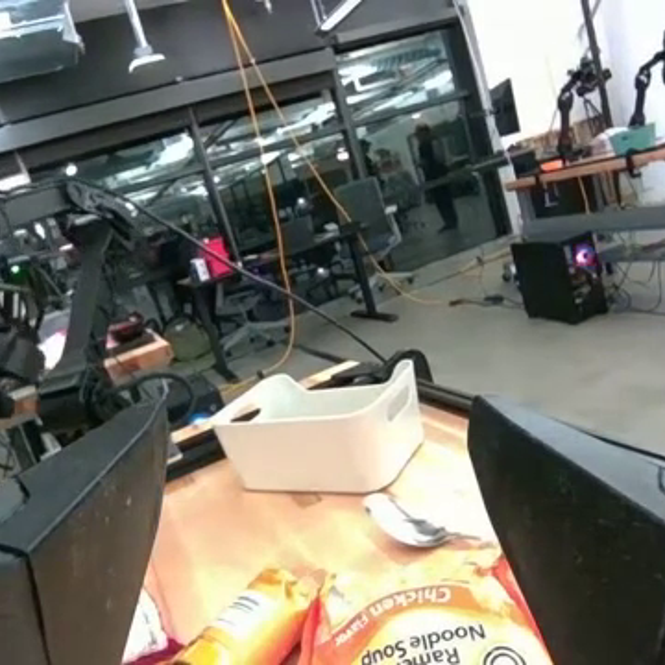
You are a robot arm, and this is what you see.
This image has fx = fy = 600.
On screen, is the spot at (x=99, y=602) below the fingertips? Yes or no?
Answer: yes
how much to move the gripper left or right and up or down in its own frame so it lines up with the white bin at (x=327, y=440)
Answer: right by 0.038 metres, then down by 0.233 metres
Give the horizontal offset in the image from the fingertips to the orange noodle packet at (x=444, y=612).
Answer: right by 0.080 metres
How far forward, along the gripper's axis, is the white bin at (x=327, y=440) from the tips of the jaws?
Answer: 0.381 metres
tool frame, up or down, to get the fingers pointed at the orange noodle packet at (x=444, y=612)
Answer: down
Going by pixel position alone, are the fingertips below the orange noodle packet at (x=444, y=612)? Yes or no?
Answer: no
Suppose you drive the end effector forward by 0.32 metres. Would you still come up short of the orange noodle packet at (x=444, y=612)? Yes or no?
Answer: no
